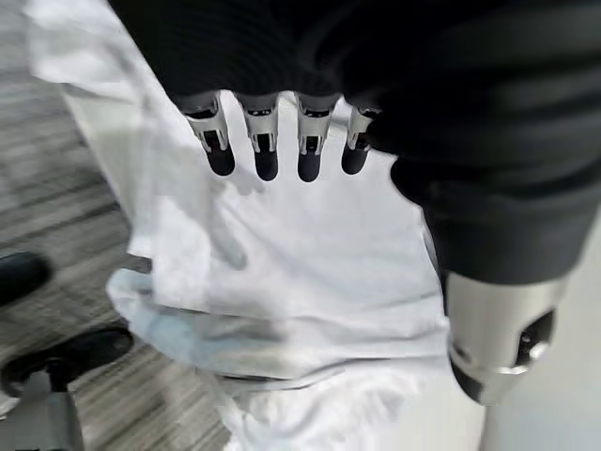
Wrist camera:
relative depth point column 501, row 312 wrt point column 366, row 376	-0.252 m.
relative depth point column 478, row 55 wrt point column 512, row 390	-0.574 m.
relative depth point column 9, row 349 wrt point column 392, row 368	0.137 m.
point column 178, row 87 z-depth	0.077 m.
